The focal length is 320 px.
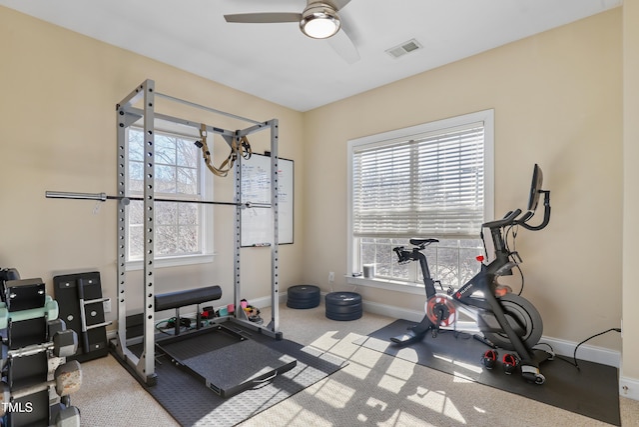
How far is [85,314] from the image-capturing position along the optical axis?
8.72 ft

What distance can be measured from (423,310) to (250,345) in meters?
1.86

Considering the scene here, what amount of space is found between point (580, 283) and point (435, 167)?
159 centimetres

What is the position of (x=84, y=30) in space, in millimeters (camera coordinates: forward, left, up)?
(2766, 2001, 1555)

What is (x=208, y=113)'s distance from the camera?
144 inches

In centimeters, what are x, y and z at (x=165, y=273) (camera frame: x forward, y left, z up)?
(331, 157, -61)

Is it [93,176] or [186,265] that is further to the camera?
[186,265]

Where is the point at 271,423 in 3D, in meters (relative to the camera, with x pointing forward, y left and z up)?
(1.82, 0.27, -1.18)

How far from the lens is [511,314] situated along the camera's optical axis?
256 cm

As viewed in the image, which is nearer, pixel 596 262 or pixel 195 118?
pixel 596 262

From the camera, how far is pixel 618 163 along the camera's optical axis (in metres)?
2.45

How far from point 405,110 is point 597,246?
2.18 m

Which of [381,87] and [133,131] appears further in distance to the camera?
[381,87]

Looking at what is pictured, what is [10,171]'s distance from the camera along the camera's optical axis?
247cm

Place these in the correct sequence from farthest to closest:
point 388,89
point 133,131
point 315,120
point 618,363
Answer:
point 315,120 > point 388,89 > point 133,131 > point 618,363

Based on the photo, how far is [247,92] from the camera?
4055 mm

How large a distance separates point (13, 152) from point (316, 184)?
3106 mm

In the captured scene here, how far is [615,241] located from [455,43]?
209 cm

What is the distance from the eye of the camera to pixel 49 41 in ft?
8.71

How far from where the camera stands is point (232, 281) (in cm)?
385

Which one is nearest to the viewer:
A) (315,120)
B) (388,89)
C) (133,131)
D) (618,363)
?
(618,363)

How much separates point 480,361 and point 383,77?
297 centimetres

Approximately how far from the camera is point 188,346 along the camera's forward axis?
287 centimetres
